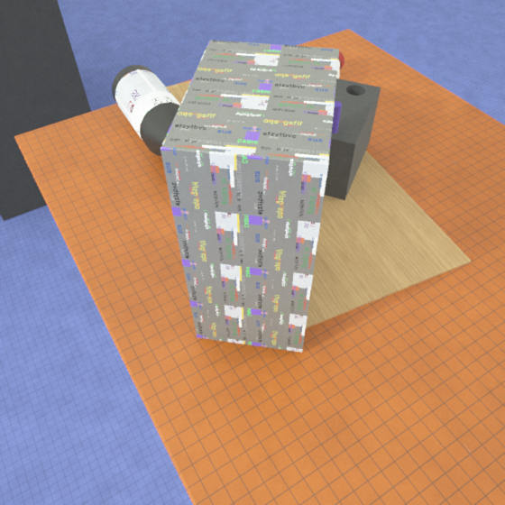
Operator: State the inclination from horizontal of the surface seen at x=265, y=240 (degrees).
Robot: Approx. 90 degrees.
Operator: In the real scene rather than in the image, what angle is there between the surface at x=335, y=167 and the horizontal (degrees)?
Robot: Approx. 90 degrees.
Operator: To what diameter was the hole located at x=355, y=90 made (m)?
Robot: Approx. 0.022 metres.
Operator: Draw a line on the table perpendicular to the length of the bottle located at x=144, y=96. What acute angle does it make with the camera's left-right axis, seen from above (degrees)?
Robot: Approx. 29 degrees.
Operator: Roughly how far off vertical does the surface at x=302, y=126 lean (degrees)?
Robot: Approx. 90 degrees.
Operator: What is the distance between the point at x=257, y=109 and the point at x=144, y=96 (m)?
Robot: Approx. 0.330 metres.
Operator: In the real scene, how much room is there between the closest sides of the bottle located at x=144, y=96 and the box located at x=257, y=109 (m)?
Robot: Approx. 0.100 metres.
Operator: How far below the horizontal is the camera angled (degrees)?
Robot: Approx. 50 degrees.
